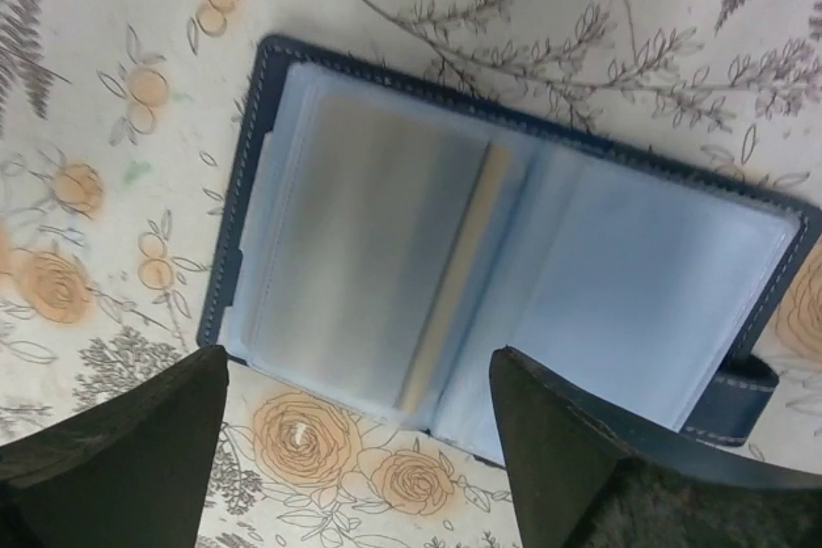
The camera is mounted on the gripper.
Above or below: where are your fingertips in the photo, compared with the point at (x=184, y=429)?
Above
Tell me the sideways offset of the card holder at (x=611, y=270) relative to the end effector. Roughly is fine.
7 cm right
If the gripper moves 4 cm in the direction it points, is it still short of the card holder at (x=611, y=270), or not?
No
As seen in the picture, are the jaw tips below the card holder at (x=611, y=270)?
Yes
